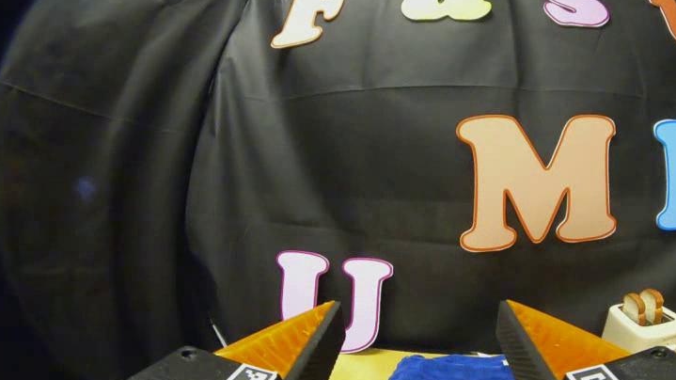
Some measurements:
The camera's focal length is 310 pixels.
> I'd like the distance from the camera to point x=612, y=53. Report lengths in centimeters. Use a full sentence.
The depth of point x=612, y=53 is 42.9 centimetres.
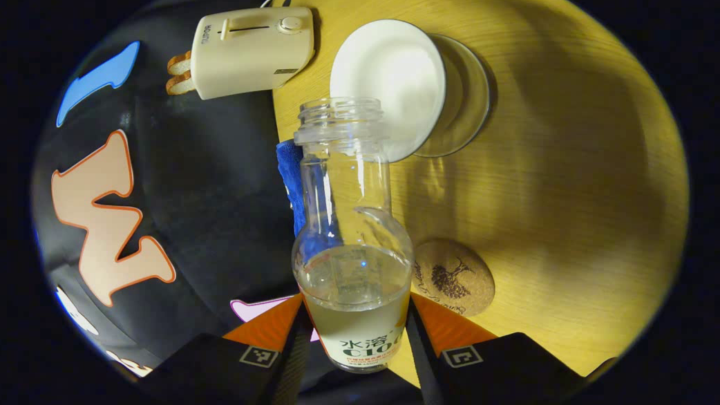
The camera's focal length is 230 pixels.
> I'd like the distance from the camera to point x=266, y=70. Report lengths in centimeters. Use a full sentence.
The depth of point x=266, y=70 is 21.3 centimetres.
